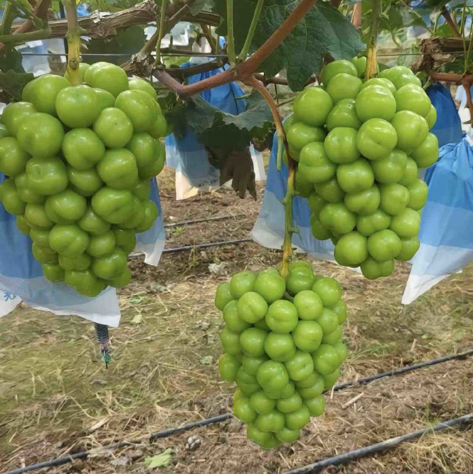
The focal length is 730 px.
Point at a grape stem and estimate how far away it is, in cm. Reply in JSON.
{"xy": [291, 173], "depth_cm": 71.5}
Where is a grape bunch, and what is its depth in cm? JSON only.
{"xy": [364, 163], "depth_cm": 67.7}
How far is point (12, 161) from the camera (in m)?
0.68
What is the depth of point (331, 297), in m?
0.71
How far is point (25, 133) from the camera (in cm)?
66.0
